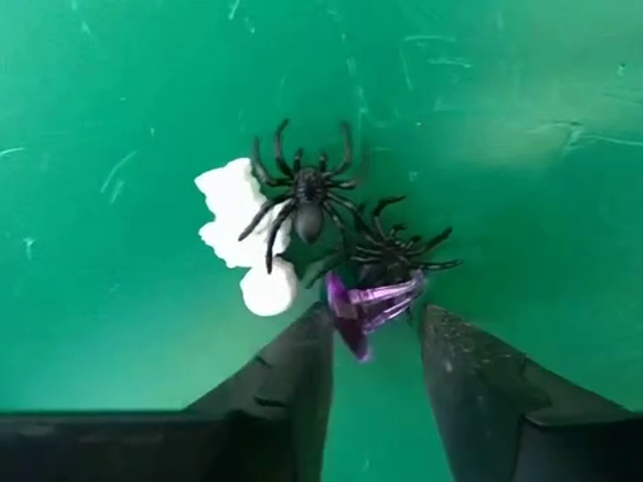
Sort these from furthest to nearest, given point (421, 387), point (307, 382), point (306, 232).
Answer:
point (421, 387) > point (306, 232) > point (307, 382)

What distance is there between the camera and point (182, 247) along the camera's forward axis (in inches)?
4.27

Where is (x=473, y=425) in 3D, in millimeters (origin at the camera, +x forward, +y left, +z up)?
(74, -27, -32)

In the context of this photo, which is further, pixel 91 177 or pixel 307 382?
pixel 91 177

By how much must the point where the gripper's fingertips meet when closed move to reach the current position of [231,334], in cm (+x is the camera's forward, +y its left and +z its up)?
(0.7, 3.8, -0.5)

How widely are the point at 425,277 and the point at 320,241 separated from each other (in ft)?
0.086

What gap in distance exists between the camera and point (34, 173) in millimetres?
107

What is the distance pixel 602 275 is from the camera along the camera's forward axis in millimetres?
97

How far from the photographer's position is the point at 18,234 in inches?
4.48

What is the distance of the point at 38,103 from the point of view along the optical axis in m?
0.101

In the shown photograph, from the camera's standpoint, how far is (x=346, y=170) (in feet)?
0.308

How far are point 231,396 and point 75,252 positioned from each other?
0.074 metres

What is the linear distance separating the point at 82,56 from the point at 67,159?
0.024 meters

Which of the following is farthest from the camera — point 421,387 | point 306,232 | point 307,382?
point 421,387

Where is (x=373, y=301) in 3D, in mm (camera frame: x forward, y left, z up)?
(97, -12, -14)

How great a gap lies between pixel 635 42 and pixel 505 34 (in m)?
0.025

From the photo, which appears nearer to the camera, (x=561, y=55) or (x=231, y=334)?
(x=561, y=55)

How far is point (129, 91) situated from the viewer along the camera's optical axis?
97 mm

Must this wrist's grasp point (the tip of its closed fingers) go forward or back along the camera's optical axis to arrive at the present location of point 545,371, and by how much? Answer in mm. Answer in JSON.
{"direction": "back", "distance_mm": 40}

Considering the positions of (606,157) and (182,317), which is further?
(182,317)

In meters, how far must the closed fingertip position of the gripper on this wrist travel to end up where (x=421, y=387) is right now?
0.023

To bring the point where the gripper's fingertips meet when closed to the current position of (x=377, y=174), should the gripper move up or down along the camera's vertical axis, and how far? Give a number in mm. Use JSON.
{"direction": "up", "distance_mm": 35}

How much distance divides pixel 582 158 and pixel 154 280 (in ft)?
0.342

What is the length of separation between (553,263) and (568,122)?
31 mm

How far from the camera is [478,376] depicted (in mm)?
71

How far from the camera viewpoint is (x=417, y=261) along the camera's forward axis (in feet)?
0.328

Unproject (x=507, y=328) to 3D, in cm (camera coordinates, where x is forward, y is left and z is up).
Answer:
(10.4, -4.6, -2.2)
